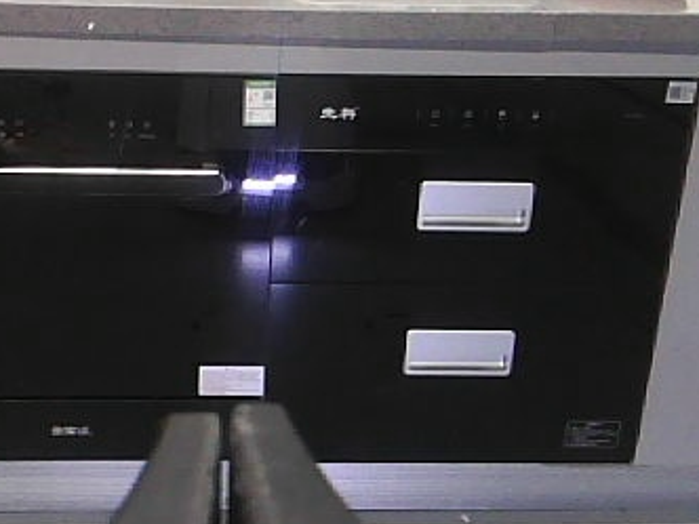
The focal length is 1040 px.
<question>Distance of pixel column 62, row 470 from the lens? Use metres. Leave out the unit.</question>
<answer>1.607</answer>
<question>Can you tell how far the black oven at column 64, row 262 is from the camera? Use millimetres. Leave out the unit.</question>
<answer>1465</answer>
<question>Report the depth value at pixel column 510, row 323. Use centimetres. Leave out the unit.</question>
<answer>162.1</answer>
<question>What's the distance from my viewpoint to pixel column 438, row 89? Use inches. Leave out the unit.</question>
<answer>57.4</answer>
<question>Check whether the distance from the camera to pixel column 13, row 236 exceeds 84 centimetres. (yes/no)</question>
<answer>yes</answer>
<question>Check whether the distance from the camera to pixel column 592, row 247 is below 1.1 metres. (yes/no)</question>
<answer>no</answer>
